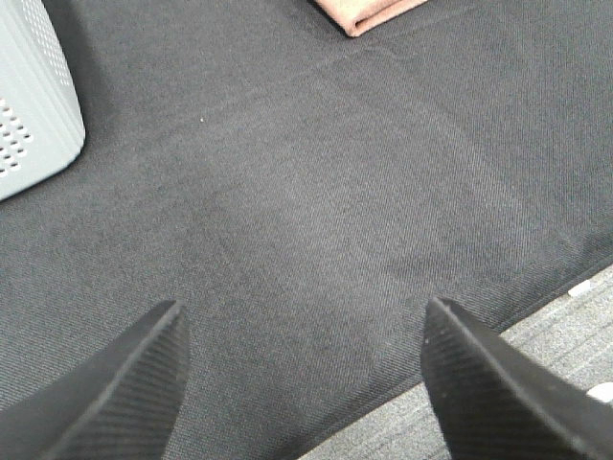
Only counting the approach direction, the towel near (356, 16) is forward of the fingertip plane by 0.419 meters.
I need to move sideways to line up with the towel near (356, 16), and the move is 0.059 meters right.
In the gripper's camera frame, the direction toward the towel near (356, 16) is up.
